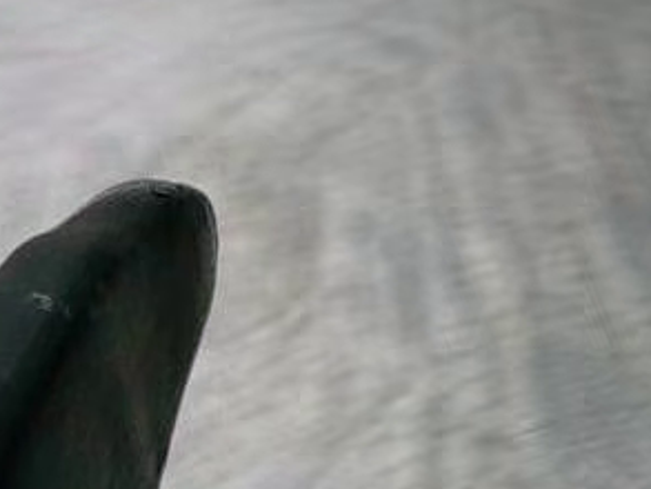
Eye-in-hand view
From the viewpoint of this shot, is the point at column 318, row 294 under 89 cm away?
yes
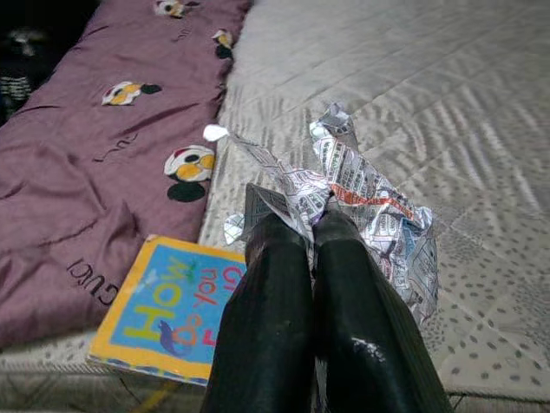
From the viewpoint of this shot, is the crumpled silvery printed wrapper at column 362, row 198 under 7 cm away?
no
